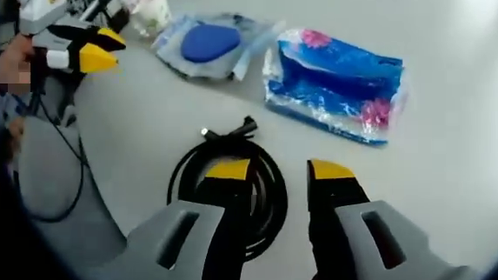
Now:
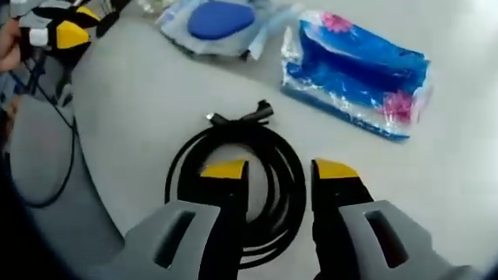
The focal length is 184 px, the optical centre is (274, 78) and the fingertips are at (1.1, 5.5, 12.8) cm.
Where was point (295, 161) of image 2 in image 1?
[276, 172]
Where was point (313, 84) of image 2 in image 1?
[293, 99]
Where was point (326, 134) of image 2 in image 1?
[306, 144]
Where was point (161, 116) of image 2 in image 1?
[161, 134]
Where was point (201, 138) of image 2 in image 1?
[195, 152]
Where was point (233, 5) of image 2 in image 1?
[221, 28]
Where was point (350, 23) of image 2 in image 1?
[329, 38]
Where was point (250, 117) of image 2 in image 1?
[238, 132]
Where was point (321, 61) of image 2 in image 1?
[300, 77]
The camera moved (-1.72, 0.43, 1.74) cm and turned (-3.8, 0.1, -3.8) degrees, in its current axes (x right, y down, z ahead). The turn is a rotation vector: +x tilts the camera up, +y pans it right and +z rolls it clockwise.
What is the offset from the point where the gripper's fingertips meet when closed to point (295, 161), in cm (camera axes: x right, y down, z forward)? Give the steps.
Match in image 1: (276, 172)
Lens distortion: too large to triangulate
Estimated depth ≈ 12.0 cm
Right of the camera ≈ 1.5 cm
Down from the camera ≈ 5.9 cm
From the fingertips = (right, down, depth) - fingertips = (1.5, 5.9, 12.0) - (1.1, 5.5, 12.8) = (0.4, 0.4, -0.8) cm
If I closed now, would that point be between the fingertips? yes
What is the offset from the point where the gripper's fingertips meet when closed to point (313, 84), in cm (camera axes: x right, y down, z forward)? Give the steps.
Match in image 1: (293, 99)
Lens distortion: small
Without the rotation = (293, 99) rotated by (3.8, -0.1, 3.8) degrees = (292, 88)
Shift in x = 292 - 313 = -21 px
Pixels from centre = 292 - 274 = 18 px
Depth = (focal length * move right - pixels from centre * move ahead) / shift = (184 * (-1.72) - 18 * 1.74) / (-21) = (-316.48 - 31.32) / (-21) = -347.8 / (-21) = 16.6 cm
Right of the camera = (x - centre x) * depth / focal length = (313 - 274) * 16.6 / 184 = 3.5 cm
Down from the camera = (y - centre y) * depth / focal length = (84 - 78) * 16.6 / 184 = 0.5 cm
From the fingertips = (right, down, depth) - fingertips = (3.5, 0.5, 16.6) - (1.1, 5.5, 12.8) = (2.4, -5.0, 3.8) cm
If I closed now, would that point be between the fingertips? no
